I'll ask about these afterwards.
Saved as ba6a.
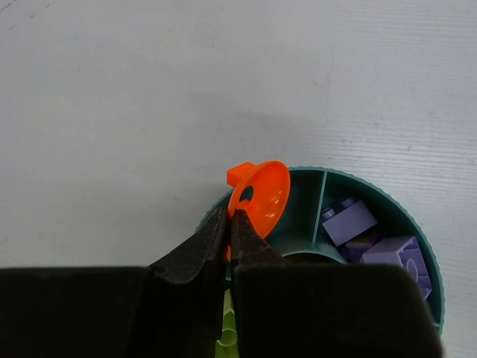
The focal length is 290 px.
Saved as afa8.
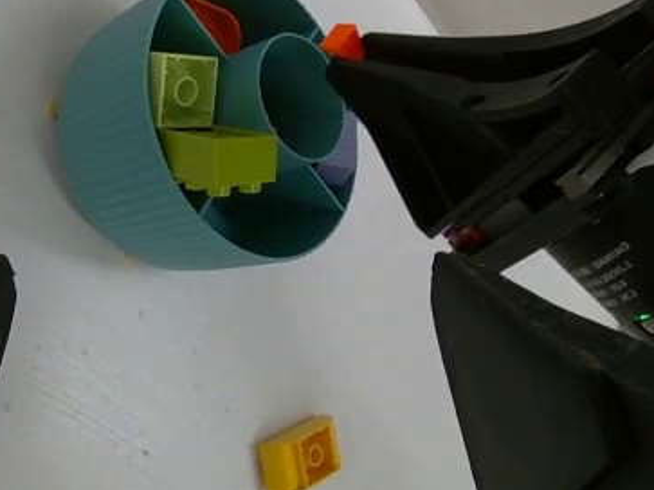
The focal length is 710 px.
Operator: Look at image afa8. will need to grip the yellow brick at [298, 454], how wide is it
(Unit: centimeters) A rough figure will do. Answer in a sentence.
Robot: I'd put it at 4 cm.
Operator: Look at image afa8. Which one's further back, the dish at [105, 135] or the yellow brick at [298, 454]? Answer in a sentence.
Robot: That would be the yellow brick.
